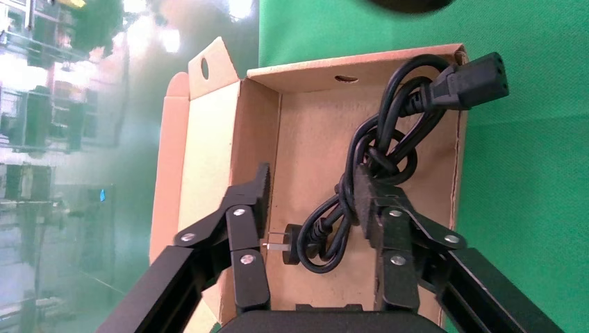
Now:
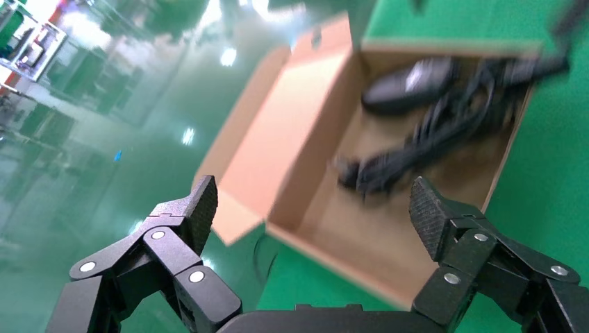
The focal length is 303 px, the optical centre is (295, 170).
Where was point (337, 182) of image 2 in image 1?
[280, 239]
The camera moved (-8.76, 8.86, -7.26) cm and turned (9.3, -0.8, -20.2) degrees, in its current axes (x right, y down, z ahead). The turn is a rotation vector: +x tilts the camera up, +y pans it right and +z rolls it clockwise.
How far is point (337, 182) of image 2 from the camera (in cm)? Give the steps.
In image 1: (280, 239)
Lens distortion: small
Corrected for the turn = (280, 239) rotated by (-9.3, 0.8, 20.2) degrees = (251, 283)
Disparity in y = 283 − 182 = 101 px
Pixels from centre = 283 − 170 = 113 px
Depth = (focal length × move down − pixels from centre × move ahead) ÷ disparity = (303 × 8.86 − 113 × (-7.26)) ÷ 101 = (2684.58 − (-820.38)) ÷ 101 = 3504.96 ÷ 101 = 34.7 cm
